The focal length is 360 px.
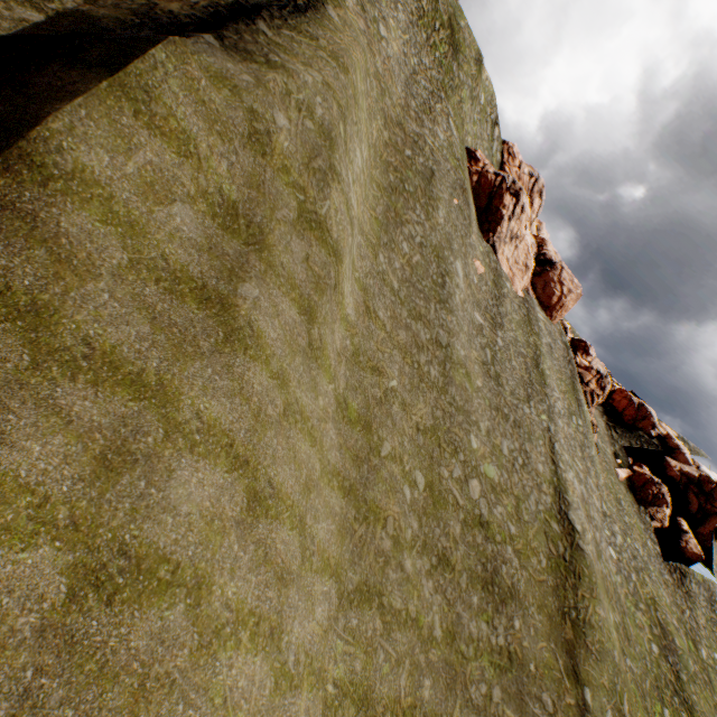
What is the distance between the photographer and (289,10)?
19906 mm

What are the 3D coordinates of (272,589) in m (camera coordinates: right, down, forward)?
(-2.51, 6.77, 10.49)

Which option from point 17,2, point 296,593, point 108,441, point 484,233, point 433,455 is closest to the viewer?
point 108,441

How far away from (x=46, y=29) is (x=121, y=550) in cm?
1765

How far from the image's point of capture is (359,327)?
19.2 meters

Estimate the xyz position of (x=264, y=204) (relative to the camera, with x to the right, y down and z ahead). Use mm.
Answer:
(-3474, -5720, 13312)

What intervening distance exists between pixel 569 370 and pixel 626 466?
2008cm

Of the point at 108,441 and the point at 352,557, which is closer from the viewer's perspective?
the point at 108,441

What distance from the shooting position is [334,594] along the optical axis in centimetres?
1384

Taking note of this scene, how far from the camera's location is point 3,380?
703cm

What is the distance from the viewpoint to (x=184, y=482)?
8.79 metres

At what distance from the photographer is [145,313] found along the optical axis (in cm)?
934

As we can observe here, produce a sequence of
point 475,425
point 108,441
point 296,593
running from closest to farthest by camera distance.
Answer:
point 108,441 → point 296,593 → point 475,425

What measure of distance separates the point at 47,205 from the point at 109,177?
5.83 ft

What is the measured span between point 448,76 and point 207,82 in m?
41.1

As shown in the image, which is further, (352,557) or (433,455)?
(433,455)

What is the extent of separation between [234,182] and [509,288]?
36.4m

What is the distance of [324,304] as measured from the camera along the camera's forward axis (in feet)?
50.8

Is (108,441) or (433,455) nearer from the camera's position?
(108,441)

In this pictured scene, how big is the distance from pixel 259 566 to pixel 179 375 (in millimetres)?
5850

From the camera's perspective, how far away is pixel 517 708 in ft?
63.0

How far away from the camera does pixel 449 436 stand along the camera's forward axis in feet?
78.6

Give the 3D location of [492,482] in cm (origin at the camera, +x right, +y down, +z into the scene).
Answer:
(961, 889, 2573)
